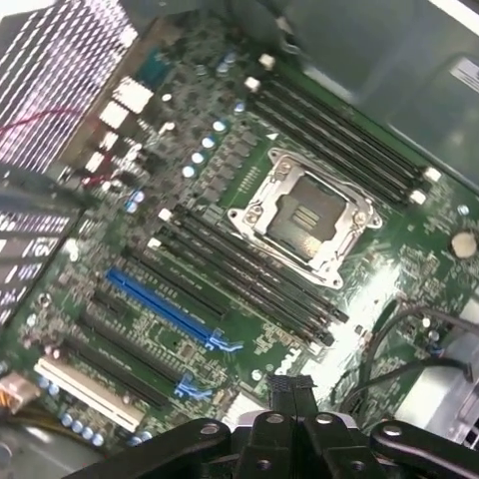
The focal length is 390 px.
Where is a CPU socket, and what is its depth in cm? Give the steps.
Location: (304, 217)
Edge pixels: (258, 188), (352, 246)
Size in the image = sqrt((352 - 258)**2 + (246 - 188)**2) = 110 px
Physical size ~ 8.4 cm
Distance = focal length * physical size / size in the image = 390 * 8.4 / 110 = 29.8 cm
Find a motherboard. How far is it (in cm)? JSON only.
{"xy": [270, 219], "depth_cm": 29.5}
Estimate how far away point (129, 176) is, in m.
0.298
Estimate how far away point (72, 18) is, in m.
0.198
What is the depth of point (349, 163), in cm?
30.4
